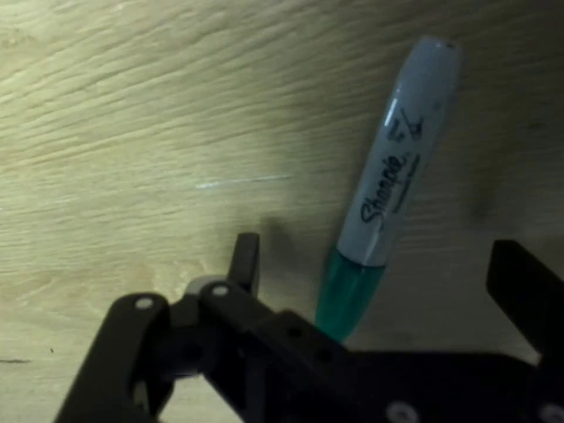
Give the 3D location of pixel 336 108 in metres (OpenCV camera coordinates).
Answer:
(0.020, -0.038, 0.158)

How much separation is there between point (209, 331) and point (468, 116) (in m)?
0.115

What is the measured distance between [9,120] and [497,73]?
190 mm

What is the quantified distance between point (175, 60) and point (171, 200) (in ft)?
0.200

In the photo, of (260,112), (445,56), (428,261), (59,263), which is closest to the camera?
(445,56)

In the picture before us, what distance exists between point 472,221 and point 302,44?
0.097 metres

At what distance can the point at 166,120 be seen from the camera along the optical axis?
171 mm

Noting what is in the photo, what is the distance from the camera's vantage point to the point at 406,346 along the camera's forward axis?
21.6cm

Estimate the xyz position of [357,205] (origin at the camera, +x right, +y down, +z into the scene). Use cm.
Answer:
(3.0, -0.2, 16.9)

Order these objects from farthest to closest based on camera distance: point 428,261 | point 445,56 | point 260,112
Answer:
point 428,261 → point 260,112 → point 445,56

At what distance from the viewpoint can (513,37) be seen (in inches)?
5.42

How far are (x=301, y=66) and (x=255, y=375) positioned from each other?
0.104 metres

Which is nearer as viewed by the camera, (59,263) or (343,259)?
(343,259)

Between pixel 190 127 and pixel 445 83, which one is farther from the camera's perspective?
pixel 190 127

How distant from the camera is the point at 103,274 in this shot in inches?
8.70

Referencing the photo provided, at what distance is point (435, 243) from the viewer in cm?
18.2

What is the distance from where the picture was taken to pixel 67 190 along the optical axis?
0.196 m

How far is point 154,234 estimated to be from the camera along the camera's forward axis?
0.662 ft

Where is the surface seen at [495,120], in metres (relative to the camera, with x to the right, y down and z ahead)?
(0.076, -0.032, 0.152)

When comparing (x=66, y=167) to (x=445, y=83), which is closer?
(x=445, y=83)

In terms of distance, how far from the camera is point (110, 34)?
0.156 m

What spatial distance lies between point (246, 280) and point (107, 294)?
0.433ft

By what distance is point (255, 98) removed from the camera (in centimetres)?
16.0
